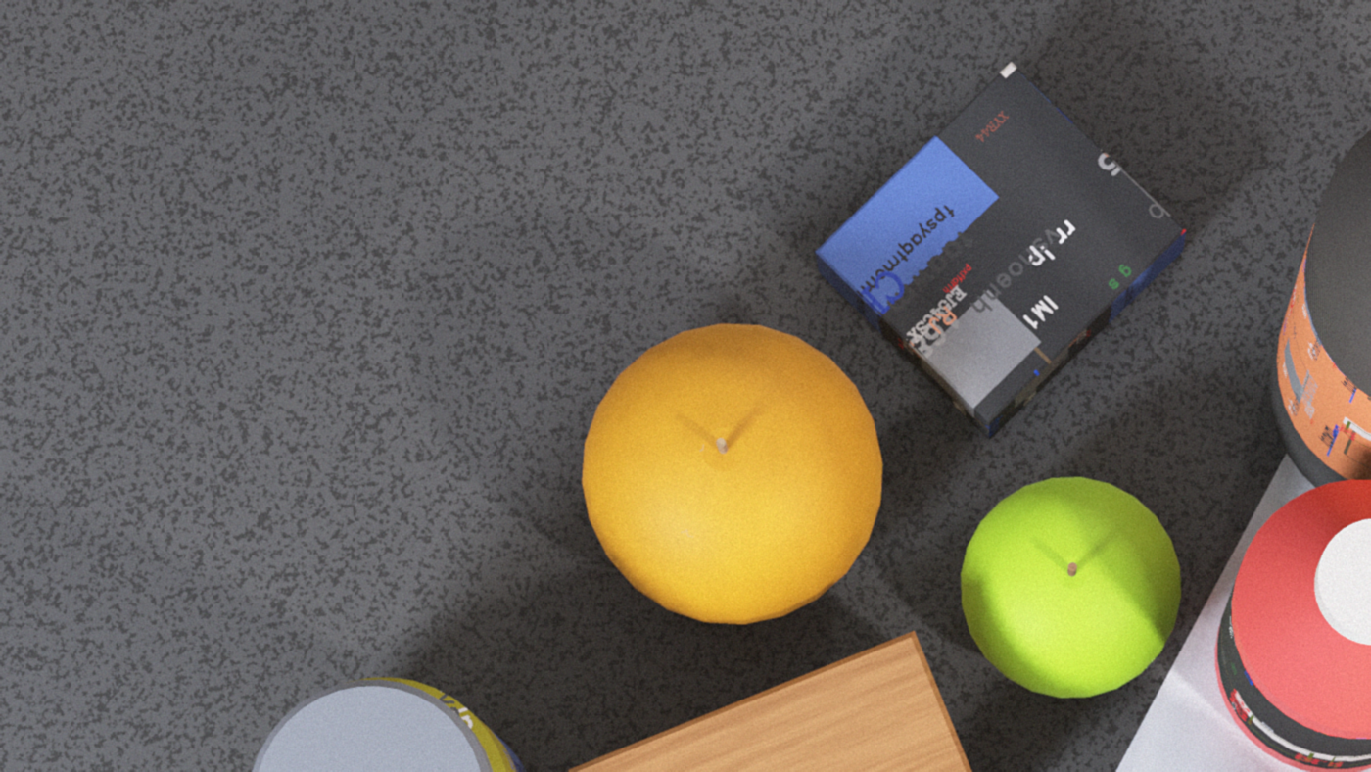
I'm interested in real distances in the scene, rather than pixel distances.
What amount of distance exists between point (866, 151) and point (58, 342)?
246 millimetres

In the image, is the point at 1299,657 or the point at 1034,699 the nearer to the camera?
the point at 1299,657

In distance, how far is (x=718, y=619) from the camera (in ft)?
3.822

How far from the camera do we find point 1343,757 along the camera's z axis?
1.139 metres

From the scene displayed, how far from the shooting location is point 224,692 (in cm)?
121.3

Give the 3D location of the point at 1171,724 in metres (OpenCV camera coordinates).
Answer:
(0.139, 0.096, 1.190)

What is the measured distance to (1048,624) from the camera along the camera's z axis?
1144 mm

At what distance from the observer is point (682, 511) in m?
1.137

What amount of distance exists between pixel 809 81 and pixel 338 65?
5.55 inches

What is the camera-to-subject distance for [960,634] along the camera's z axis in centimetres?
120.0

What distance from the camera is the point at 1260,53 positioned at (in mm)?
1225

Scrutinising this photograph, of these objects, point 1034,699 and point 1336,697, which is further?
point 1034,699

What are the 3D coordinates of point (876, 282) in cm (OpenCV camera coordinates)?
(5.5, -3.0, 119.1)

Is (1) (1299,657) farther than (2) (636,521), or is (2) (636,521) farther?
(2) (636,521)

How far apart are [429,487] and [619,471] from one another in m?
0.092

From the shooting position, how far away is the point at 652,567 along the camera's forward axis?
115.0 cm

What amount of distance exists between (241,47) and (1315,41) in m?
0.319

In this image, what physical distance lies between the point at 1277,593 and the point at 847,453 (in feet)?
0.449

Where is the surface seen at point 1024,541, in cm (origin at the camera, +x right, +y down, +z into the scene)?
(9.3, 4.3, 114.9)

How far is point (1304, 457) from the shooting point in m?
1.178

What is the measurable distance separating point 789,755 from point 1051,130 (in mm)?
201
